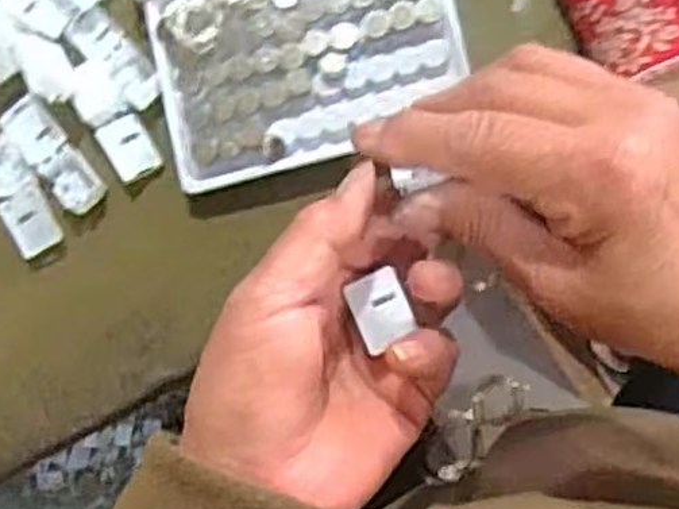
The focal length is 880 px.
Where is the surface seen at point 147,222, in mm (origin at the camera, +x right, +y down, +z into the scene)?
(-84, -13, 395)

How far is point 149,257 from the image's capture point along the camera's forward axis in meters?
0.393

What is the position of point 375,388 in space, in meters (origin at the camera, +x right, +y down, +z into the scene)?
(0.013, 0.048, 0.307)

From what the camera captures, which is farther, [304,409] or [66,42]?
[66,42]

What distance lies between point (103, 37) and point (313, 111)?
0.106 meters

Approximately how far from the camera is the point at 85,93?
396 mm

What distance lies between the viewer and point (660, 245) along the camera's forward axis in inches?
9.84

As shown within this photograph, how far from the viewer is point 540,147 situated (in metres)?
0.250

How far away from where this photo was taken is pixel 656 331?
264 mm

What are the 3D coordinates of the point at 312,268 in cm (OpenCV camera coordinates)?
(-0.8, 0.5, 27.8)

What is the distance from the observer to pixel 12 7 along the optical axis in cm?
40.2

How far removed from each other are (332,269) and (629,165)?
97mm

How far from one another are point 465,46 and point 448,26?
0.010 meters

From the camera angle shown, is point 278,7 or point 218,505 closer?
point 218,505

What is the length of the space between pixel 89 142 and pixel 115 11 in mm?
61

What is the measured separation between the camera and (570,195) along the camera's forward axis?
0.249 meters

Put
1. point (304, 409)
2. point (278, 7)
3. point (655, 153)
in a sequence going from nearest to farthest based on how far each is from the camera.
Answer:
point (655, 153), point (304, 409), point (278, 7)

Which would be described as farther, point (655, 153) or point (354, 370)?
point (354, 370)

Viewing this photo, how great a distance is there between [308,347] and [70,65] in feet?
0.646

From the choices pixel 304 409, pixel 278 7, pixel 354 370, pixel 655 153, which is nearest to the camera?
pixel 655 153

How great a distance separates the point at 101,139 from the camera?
39.3cm

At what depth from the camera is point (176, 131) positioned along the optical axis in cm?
38.5

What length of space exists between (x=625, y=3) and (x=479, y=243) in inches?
5.31
